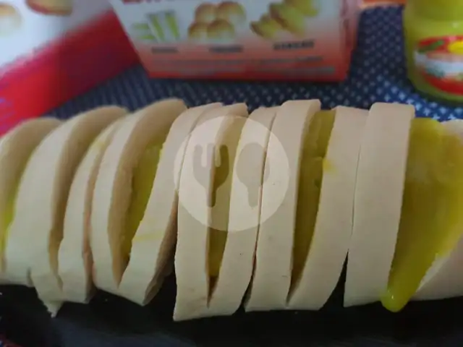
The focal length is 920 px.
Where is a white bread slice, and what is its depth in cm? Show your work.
Location: (197, 214)
Opposite edges: (184, 318), (213, 110)
Apparent span = sqrt((213 - 184)**2 + (318 - 110)**2) = 210 px
Actual span ~ 9.0 cm
Depth = focal length * actual span / apparent span = 920 * 9.0 / 210 = 39.4 cm
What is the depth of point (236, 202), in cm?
38.8
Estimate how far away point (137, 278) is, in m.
0.405
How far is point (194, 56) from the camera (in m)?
0.530
